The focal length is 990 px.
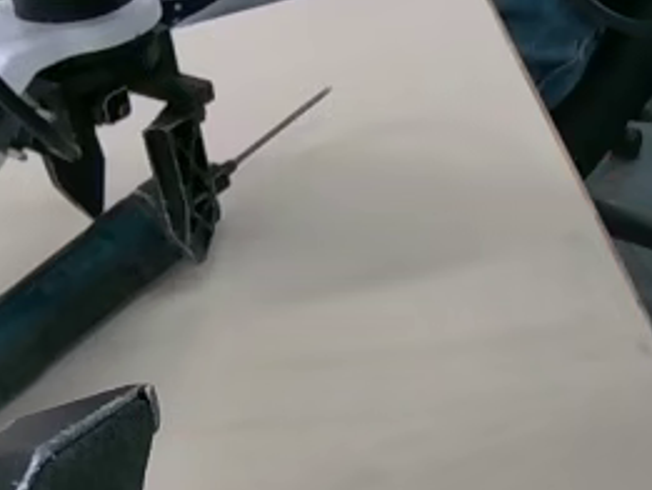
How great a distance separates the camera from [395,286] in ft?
1.455

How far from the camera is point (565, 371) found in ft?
1.247

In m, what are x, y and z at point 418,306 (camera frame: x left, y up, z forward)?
(-0.041, -0.027, 0.431)

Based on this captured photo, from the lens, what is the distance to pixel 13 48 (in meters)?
0.406

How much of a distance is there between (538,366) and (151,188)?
0.685 ft

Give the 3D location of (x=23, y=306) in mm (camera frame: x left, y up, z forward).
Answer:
(134, -28, 452)

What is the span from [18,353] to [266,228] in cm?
13.1

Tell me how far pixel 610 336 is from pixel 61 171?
0.824 ft

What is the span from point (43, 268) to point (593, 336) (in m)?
0.249

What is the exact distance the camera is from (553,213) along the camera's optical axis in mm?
452

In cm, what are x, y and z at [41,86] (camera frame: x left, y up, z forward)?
(11.5, 6.3, 42.0)

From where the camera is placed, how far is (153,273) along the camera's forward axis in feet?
1.569

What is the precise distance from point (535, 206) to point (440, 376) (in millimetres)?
107

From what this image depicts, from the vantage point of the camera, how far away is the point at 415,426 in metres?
0.380

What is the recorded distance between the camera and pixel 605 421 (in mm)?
356

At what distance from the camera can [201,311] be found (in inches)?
18.29

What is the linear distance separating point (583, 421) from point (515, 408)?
2.7cm

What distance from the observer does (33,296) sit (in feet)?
1.491
